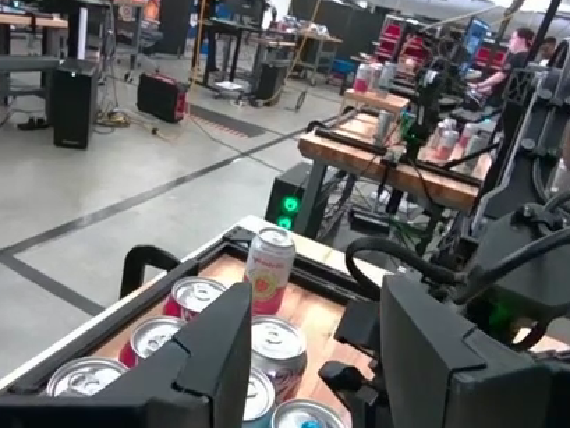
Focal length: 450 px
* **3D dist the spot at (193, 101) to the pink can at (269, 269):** 5.23 m.
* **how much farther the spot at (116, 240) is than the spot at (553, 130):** 1.97 m.
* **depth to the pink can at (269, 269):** 0.63 m.
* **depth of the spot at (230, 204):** 3.20 m.
